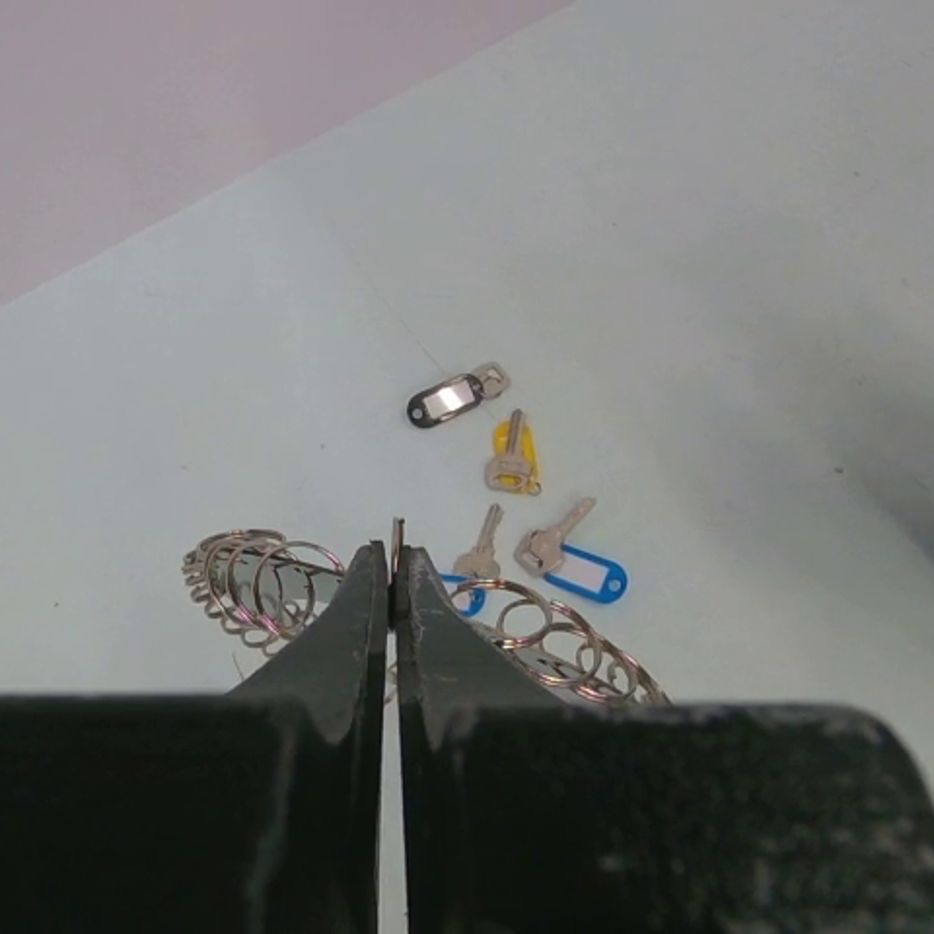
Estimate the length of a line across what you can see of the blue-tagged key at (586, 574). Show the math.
True size ≈ 3.4 cm
Opposite edges: (561, 565), (625, 589)
Apparent size = sqrt((625 - 561)^2 + (589 - 565)^2) = 68 px
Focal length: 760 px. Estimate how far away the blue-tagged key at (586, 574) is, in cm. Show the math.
Distance = focal length * true size / apparent size = 760 * 3.4 / 68 = 38.0 cm
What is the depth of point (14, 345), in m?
0.59
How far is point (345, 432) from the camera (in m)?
0.48
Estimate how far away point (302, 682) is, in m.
0.08
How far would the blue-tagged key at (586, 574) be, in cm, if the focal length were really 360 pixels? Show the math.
Distance = focal length * true size / apparent size = 360 * 3.4 / 68 = 18.0 cm
